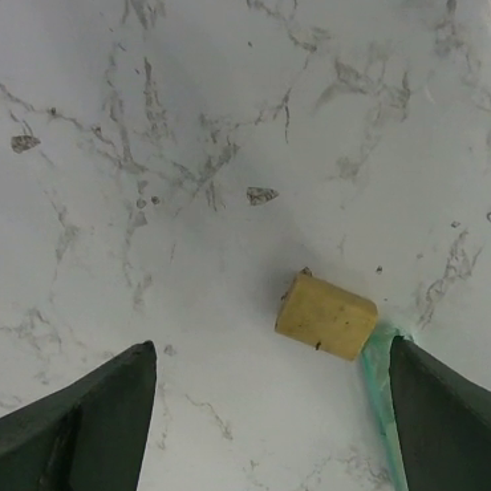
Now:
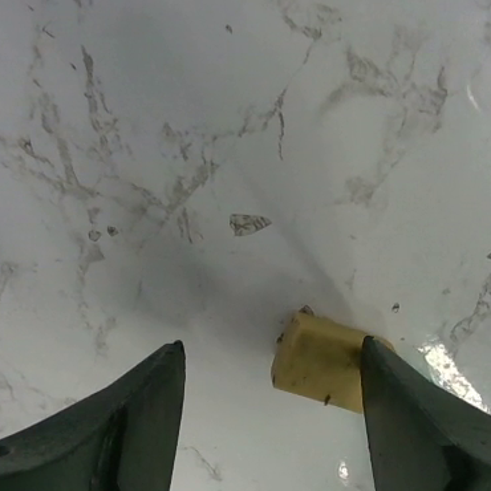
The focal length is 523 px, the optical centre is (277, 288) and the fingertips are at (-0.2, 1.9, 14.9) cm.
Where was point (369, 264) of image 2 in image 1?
[356, 231]
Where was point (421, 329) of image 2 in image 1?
[401, 291]
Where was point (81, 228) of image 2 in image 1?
[131, 198]
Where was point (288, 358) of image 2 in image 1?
[288, 309]
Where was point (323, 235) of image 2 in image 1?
[319, 205]
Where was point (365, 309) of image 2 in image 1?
[354, 271]
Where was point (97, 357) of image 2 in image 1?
[133, 312]
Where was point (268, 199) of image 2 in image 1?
[277, 175]
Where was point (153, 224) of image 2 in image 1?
[187, 195]
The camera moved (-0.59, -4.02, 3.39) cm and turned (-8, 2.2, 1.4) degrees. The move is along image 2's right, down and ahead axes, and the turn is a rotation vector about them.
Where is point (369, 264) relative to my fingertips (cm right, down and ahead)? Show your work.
Same point in image 1: (356, 231)
Lens distortion: small
Corrected for the turn = (356, 231) rotated by (8, -2.2, -1.4) degrees = (335, 154)
Parallax in y = 154 - 264 = -110 px
Pixels from centre = 154 - 288 = -134 px
Depth = (focal length · move down - pixels from centre · move ahead) / parallax = (523 · (-4.02) - (-134) · 3.39) / (-110) = (-2102.46 - (-454.26)) / (-110) = -1648.2 / (-110) = 15.0 cm
Right of the camera = (x - centre x) · depth / focal length = (369 - 277) · 15.0 / 523 = 2.6 cm
Down from the camera = (y - centre y) · depth / focal length = (264 - 288) · 15.0 / 523 = -0.7 cm
Offset = (right, down, depth) - fingertips = (2.6, -0.7, 15.0) - (-0.2, 1.9, 14.9) = (2.8, -2.6, 0.1) cm
Is that point where the fingertips would close? no
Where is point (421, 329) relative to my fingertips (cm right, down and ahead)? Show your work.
Same point in image 1: (401, 291)
Lens distortion: small
Corrected for the turn = (401, 291) rotated by (8, -2.2, -1.4) degrees = (380, 215)
Parallax in y = 215 - 329 = -114 px
Pixels from centre = 215 - 288 = -73 px
Depth = (focal length · move down - pixels from centre · move ahead) / parallax = (523 · (-4.02) - (-73) · 3.39) / (-114) = (-2102.46 - (-247.47)) / (-114) = -1854.99 / (-114) = 16.3 cm
Right of the camera = (x - centre x) · depth / focal length = (421 - 277) · 16.3 / 523 = 4.5 cm
Down from the camera = (y - centre y) · depth / focal length = (329 - 288) · 16.3 / 523 = 1.3 cm
Offset = (right, down, depth) - fingertips = (4.5, 1.3, 16.3) - (-0.2, 1.9, 14.9) = (4.7, -0.6, 1.4) cm
Is that point where the fingertips would close? maybe
